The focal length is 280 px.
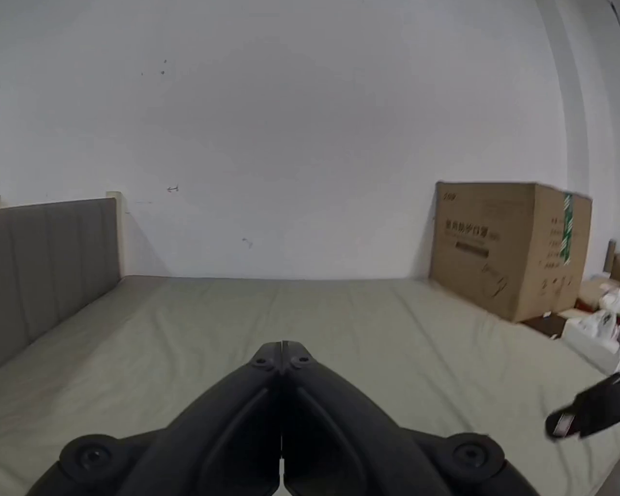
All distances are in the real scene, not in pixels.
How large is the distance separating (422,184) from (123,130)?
144.4 cm

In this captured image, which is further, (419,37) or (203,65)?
(419,37)

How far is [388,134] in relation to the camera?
119.6cm

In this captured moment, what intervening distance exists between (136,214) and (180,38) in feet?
2.80

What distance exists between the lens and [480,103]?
1.25 meters

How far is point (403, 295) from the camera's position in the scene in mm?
1077

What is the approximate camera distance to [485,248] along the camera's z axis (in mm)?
979

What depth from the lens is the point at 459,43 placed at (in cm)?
115.8

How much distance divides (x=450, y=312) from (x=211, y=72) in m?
1.37

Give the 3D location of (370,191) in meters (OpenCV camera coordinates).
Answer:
(0.282, -0.257, 1.235)

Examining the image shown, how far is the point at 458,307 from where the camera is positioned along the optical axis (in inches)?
37.90

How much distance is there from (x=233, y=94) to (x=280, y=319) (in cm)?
93.6

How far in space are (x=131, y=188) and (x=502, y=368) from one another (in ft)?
4.84

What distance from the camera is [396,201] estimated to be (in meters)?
1.27

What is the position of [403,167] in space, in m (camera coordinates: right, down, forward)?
(0.457, -0.380, 1.242)

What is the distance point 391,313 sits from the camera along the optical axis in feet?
2.97

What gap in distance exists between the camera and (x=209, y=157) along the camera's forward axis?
1.07 m

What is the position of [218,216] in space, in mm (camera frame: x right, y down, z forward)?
(-393, -136, 1128)

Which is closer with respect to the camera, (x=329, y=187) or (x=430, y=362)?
(x=430, y=362)

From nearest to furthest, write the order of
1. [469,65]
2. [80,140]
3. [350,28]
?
[80,140]
[350,28]
[469,65]

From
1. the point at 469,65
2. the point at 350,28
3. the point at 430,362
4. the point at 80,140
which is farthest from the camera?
the point at 469,65

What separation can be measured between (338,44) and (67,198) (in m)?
1.51

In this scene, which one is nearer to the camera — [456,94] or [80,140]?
[80,140]
